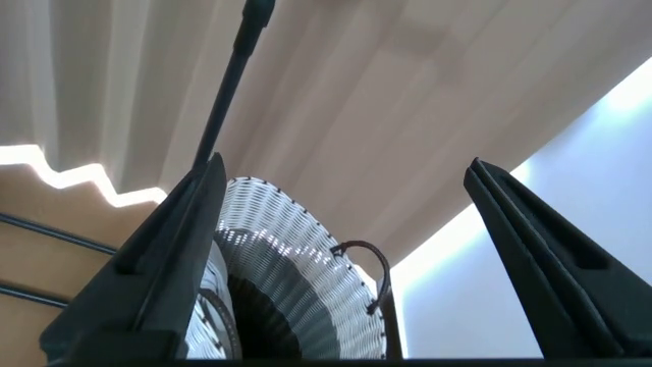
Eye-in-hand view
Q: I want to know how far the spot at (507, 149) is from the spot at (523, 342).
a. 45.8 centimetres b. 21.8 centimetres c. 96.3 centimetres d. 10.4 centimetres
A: a.
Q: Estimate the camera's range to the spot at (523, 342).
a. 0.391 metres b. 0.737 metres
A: b.
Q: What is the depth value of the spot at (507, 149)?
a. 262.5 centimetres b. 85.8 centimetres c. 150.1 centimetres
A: b.
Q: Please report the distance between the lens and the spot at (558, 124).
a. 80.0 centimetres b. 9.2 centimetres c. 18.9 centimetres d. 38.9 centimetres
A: a.
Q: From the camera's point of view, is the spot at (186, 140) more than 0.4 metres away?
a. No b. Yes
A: b.
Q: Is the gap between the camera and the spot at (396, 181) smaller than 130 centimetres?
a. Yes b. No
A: a.
